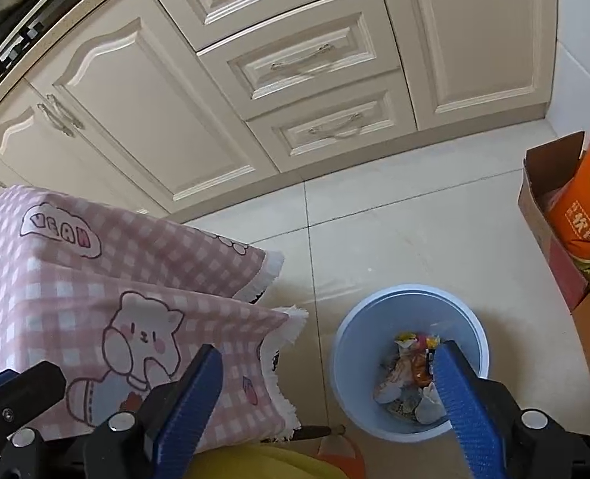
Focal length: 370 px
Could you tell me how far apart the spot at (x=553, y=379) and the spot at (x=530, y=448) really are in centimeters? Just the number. 76.0
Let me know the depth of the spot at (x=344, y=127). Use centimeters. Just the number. 91.4
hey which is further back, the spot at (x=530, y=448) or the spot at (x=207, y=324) spot at (x=207, y=324)
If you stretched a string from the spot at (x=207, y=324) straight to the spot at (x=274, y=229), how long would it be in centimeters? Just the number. 76.5
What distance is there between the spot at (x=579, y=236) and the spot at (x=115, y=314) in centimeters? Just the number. 76.7
